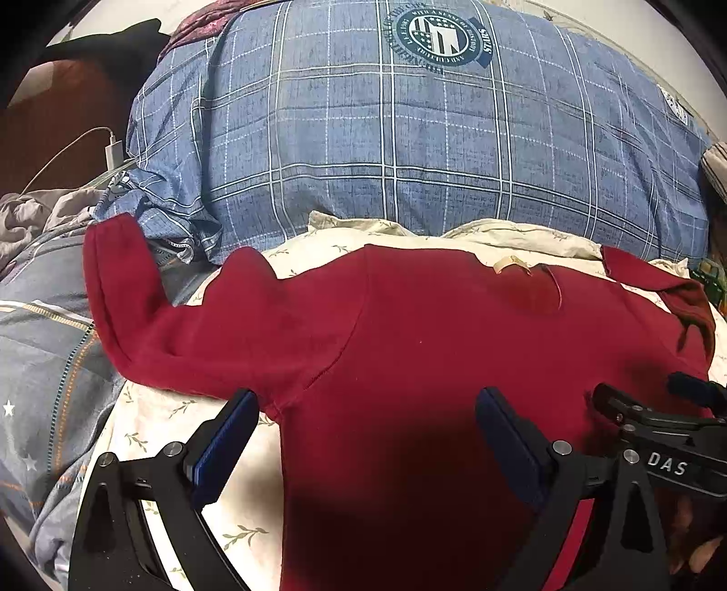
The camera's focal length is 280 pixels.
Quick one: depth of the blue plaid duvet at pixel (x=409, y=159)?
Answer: About 30.5 cm.
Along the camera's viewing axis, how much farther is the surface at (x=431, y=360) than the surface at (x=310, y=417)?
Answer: About 3.2 cm.
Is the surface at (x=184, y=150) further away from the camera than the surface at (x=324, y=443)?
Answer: Yes.
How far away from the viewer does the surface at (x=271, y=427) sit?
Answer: About 15.2 cm.
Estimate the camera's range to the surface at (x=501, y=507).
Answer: About 10.1 cm.
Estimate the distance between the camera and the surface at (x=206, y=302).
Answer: About 19.1 cm.
